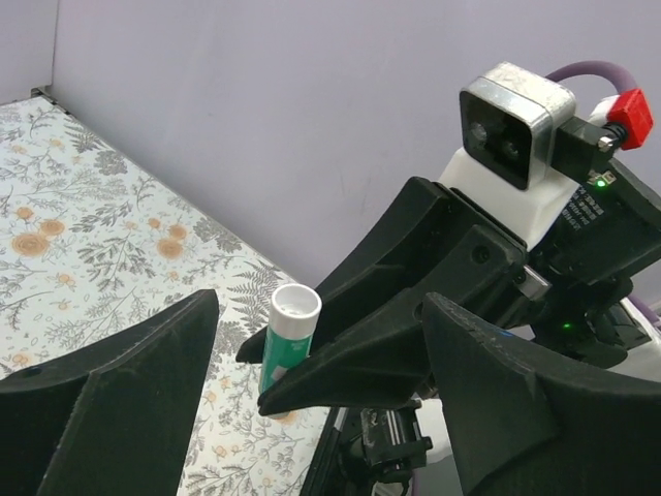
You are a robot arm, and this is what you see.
### From where the camera stands, is the spot at (417, 157) or the spot at (95, 335) closer? Reply in plain English.
The spot at (95, 335), it seems.

### For this image, determine the depth of the spot at (278, 95). In centimetres, please. Reply in plain English.
61.7 centimeters.

### Along the viewing direction, how far away is the spot at (150, 374) in centimetres? Reply in plain English.
That's 9.2 centimeters.

